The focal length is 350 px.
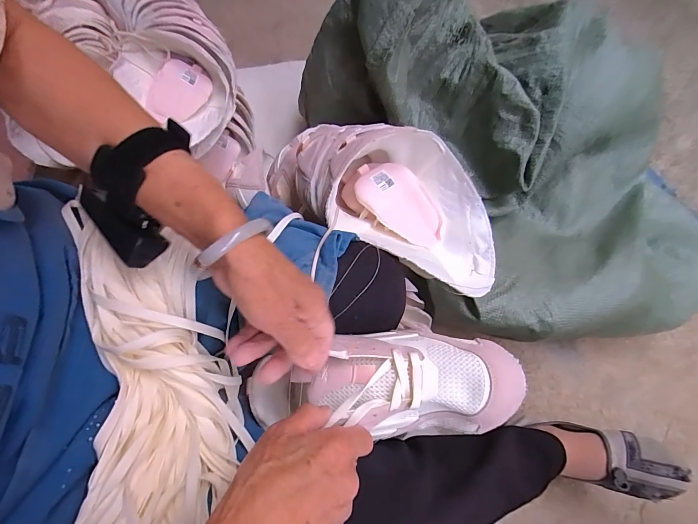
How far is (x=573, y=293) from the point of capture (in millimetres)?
537

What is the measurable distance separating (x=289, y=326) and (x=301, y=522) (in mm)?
117

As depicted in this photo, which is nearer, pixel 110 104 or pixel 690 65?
pixel 110 104

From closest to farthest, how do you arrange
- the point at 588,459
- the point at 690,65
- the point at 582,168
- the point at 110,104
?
the point at 110,104, the point at 588,459, the point at 582,168, the point at 690,65

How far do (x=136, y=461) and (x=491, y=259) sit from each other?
394mm

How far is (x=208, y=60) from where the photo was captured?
623mm

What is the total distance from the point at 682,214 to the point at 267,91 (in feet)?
3.325

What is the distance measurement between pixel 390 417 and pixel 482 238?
234 millimetres

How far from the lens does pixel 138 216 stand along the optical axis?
10.34 inches

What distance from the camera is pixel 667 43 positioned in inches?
41.84

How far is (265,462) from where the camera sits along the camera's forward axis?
0.223m

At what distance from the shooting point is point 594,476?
508 mm

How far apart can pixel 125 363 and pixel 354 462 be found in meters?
0.195

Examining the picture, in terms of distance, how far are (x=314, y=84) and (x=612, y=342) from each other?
0.767 m

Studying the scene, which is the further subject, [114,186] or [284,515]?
[114,186]

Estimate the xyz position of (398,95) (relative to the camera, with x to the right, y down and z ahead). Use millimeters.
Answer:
(75, -254, 536)

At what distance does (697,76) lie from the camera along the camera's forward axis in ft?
3.471

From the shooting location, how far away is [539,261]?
1.916 feet

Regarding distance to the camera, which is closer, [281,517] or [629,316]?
[281,517]

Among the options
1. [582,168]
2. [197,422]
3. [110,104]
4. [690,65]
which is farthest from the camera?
[690,65]

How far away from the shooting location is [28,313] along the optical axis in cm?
23.0

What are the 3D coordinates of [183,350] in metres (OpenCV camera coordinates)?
(-0.140, 0.075, 0.299)

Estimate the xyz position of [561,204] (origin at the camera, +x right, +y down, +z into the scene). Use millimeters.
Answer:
(391, -107, 648)
